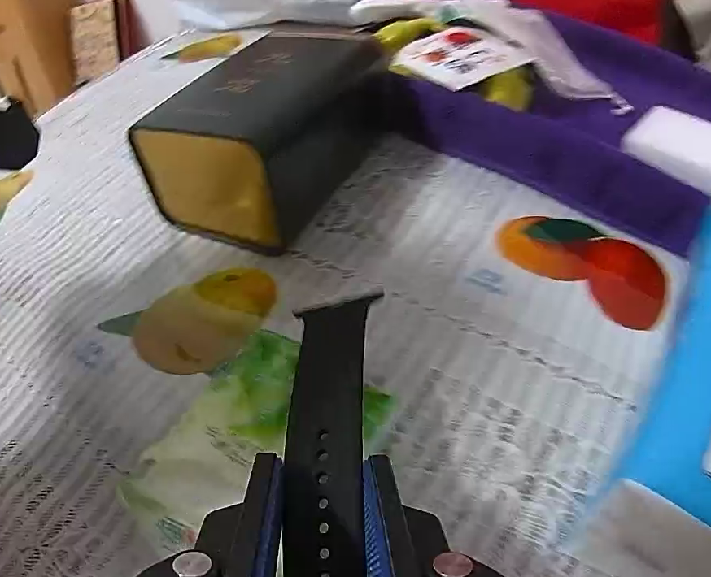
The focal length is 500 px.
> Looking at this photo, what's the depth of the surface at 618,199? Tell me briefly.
Seen from the camera, the surface at 618,199 lies at a depth of 8.5 inches.
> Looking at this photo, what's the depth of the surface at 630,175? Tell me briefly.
Seen from the camera, the surface at 630,175 lies at a depth of 8.0 inches.
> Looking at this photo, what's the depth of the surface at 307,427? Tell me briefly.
Seen from the camera, the surface at 307,427 lies at a depth of 5.0 inches.
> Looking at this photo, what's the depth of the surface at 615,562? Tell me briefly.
Seen from the camera, the surface at 615,562 lies at a depth of 4.4 inches.
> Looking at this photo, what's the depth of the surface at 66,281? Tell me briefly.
Seen from the camera, the surface at 66,281 lies at a depth of 9.0 inches.
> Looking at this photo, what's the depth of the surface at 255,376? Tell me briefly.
Seen from the camera, the surface at 255,376 lies at a depth of 6.1 inches.
